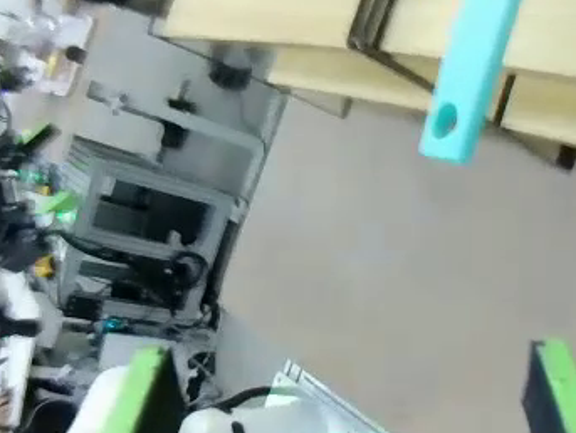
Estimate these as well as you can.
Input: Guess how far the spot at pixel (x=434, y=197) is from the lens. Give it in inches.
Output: 31.1 in
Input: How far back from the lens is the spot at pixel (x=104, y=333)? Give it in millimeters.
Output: 2495 mm
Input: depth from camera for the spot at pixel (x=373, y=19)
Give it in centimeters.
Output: 42.7 cm
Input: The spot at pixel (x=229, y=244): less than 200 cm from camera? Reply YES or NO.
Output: NO
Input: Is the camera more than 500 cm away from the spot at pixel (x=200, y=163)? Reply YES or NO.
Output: NO
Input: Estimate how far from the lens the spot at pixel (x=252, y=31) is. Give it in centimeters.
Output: 57.9 cm
